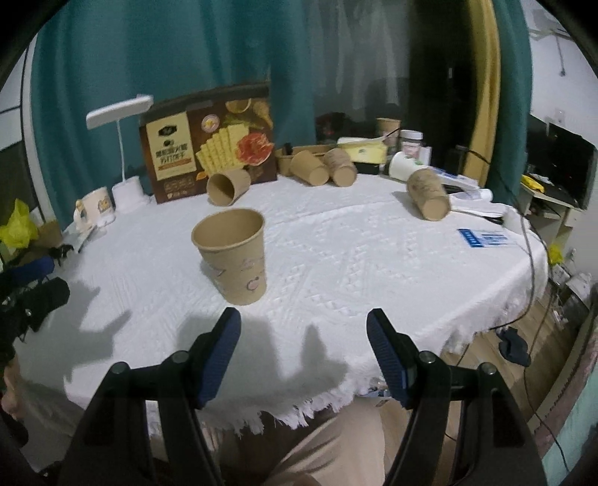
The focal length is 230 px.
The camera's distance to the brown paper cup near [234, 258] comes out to 194 millimeters.
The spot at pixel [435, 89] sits 790 millimeters from the camera.
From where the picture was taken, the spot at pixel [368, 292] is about 245 millimeters away.
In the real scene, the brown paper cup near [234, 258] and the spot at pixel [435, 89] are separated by 1240 millimeters, point to point.
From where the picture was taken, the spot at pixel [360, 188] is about 489 millimeters away.
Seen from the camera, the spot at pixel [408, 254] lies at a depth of 293 millimeters.
